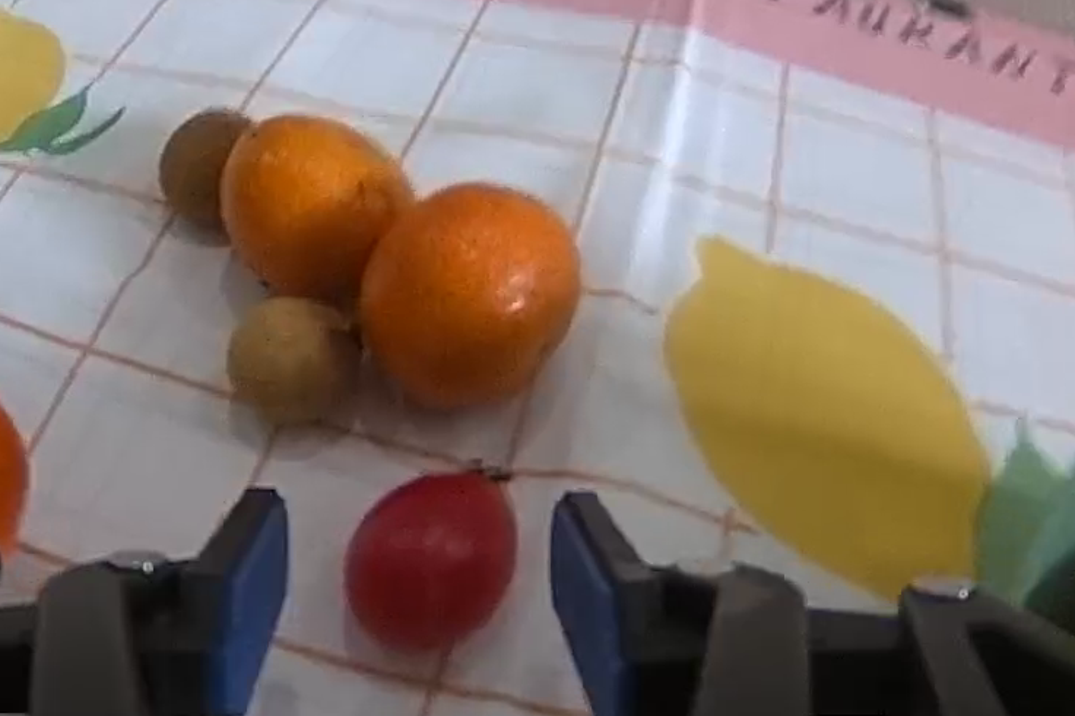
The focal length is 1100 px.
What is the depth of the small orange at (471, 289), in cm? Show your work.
Real size: about 4.7 cm
Endpoints: (400, 389), (536, 200)
Size in pixels = sqrt((536 - 400)^2 + (389 - 200)^2) = 233 px
Depth = focal length * real size / size in pixels = 1100 * 4.7 / 233 = 22.2 cm
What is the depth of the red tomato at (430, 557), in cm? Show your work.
Real size: about 3.2 cm
Endpoints: (430, 475), (430, 650)
Size in pixels = 650 - 475 = 175 px
Depth = focal length * real size / size in pixels = 1100 * 3.2 / 175 = 20.1 cm
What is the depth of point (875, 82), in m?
0.331
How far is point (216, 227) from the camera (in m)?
0.272
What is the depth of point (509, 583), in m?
0.192
